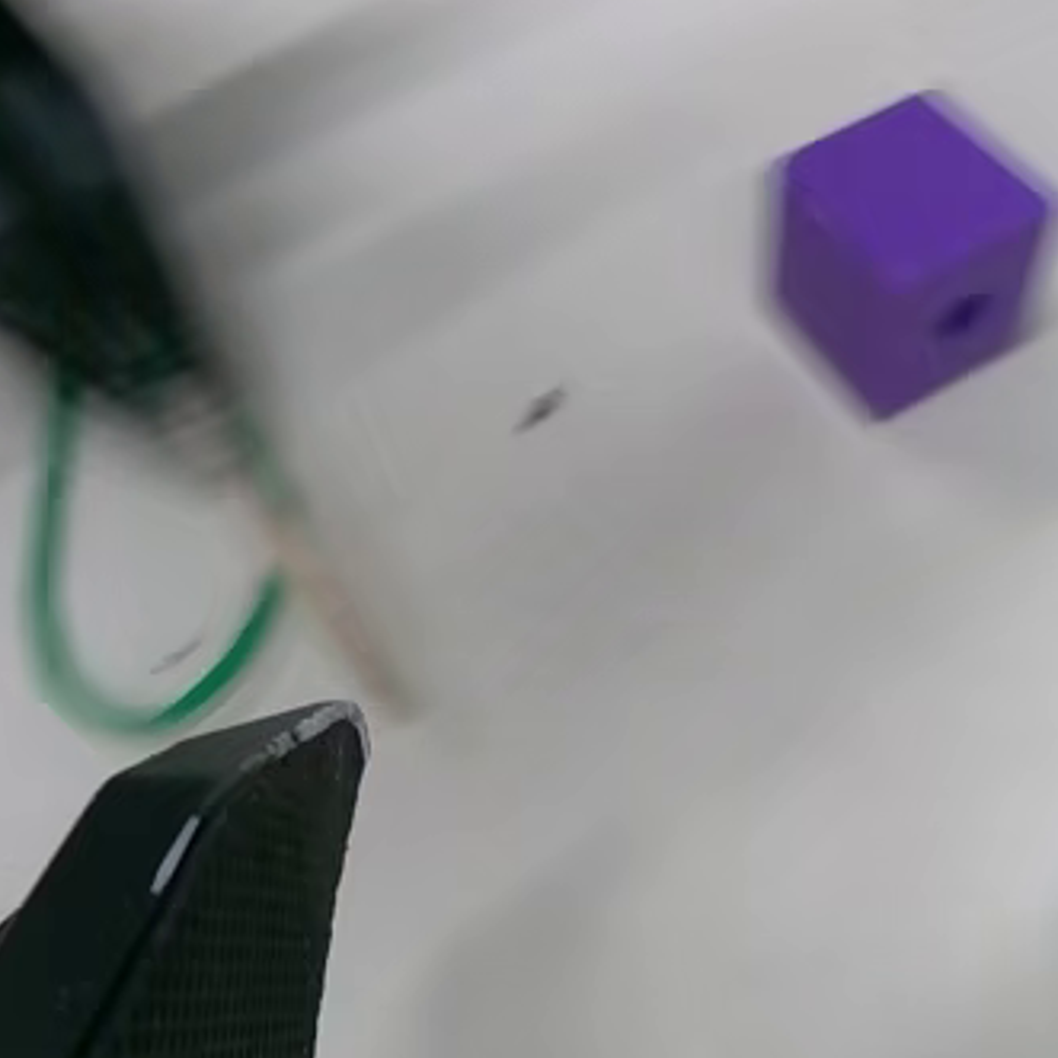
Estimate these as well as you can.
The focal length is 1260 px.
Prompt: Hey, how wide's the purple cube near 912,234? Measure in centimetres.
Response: 3

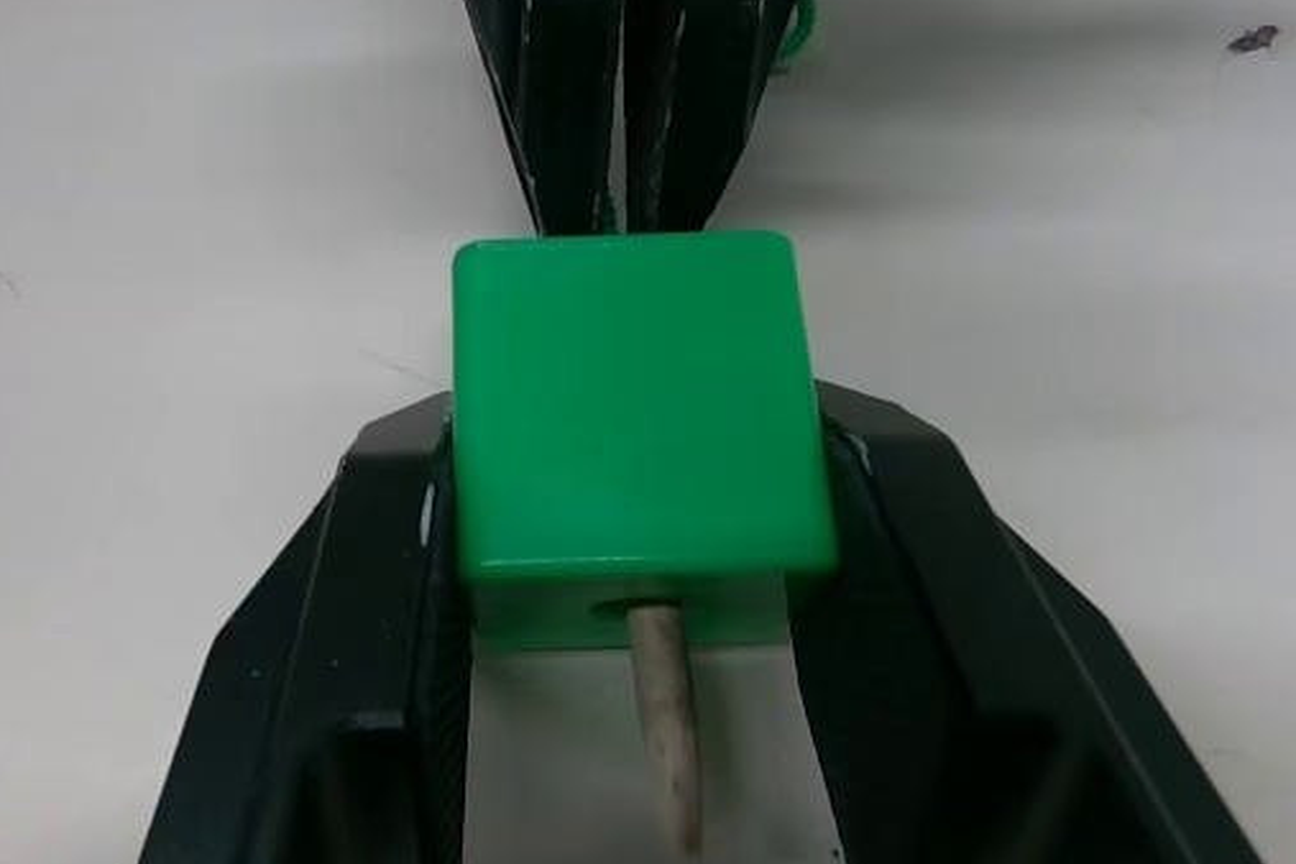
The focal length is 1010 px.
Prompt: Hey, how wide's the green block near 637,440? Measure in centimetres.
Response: 3

